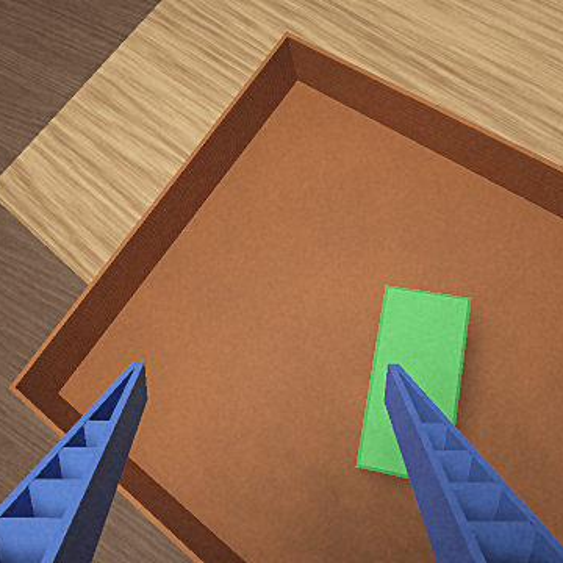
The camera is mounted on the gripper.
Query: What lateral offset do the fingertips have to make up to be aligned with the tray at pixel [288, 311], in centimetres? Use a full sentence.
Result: The left/right gap between the gripper fingers and the tray at pixel [288, 311] measures 1.1 cm to the right.
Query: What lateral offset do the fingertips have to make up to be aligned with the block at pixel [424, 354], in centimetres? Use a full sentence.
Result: The left/right gap between the gripper fingers and the block at pixel [424, 354] measures 6.2 cm to the right.
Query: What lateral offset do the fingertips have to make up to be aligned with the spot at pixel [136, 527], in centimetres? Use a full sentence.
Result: The left/right gap between the gripper fingers and the spot at pixel [136, 527] measures 6.5 cm to the left.
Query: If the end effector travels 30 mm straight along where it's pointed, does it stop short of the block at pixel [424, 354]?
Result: yes
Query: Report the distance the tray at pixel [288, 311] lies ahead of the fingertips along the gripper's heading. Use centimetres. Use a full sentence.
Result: Projected onto the approach axis, the distance from the fingertips to the tray at pixel [288, 311] comes to 14.9 cm.
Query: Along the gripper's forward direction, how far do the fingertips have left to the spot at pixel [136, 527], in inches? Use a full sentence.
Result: For the fingertips to be even with the spot at pixel [136, 527], the arm must advance 3.9 in.
